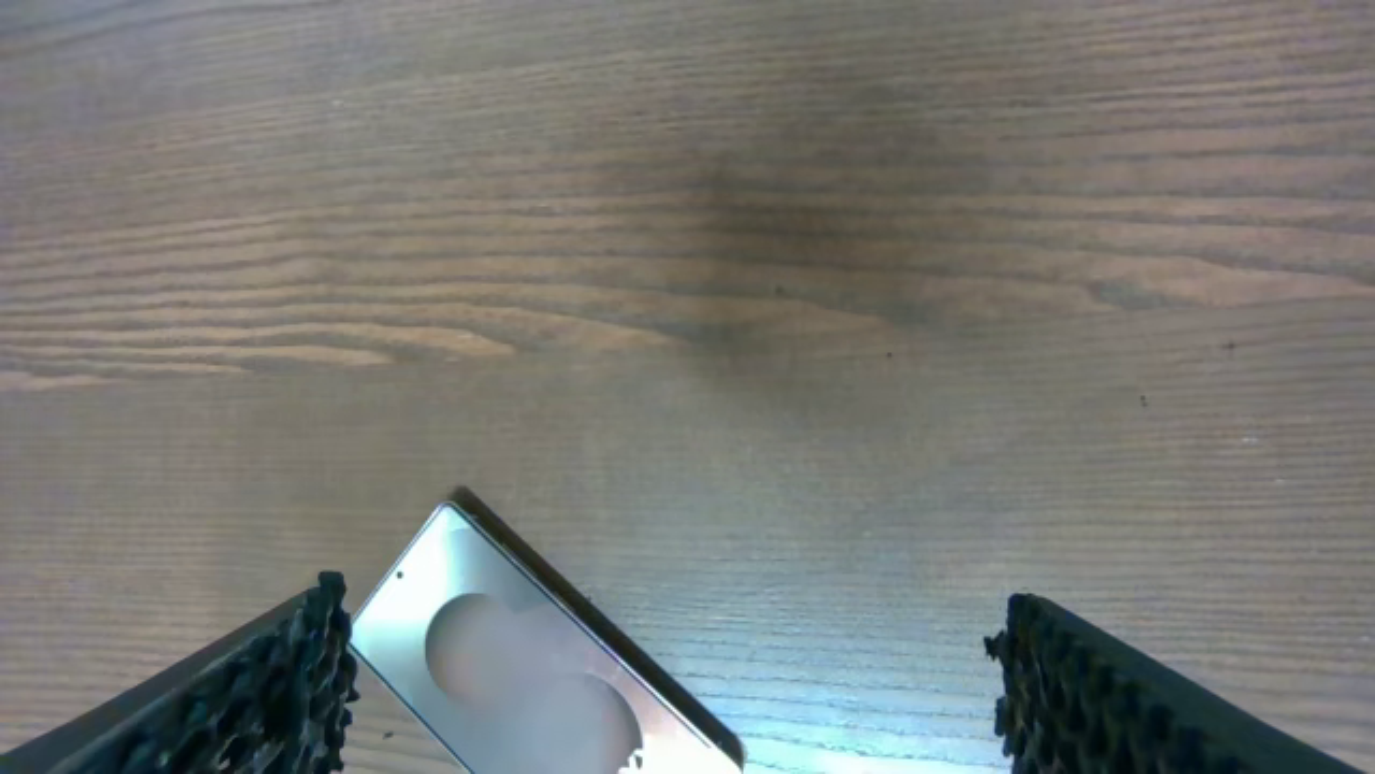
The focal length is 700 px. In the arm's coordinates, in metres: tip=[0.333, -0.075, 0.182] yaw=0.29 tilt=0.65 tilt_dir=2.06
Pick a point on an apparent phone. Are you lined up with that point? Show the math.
Apparent phone: pixel (518, 674)
Spot straight below the gripper: (759, 557)
Offset right in the image ≈ -0.098 m
Offset up in the image ≈ -0.048 m
Image right, in the arm's axes = (cos(yaw), sin(yaw)) = (cos(0.29), sin(0.29)) = (0.958, 0.286)
Image up, in the arm's axes = (-sin(yaw), cos(yaw)) = (-0.286, 0.958)
Move = offset right · image right + offset up · image up = -0.098 · (0.958, 0.286) + (-0.048) · (-0.286, 0.958) = (-0.080, -0.074) m
Target = tip + move = (0.333, -0.075) + (-0.080, -0.074) = (0.253, -0.149) m
Distance to move = √((-0.080)² + (-0.074)²) = 0.109 m
Lined up (within 0.02 m)? 0.109 ≥ 0.02, so no
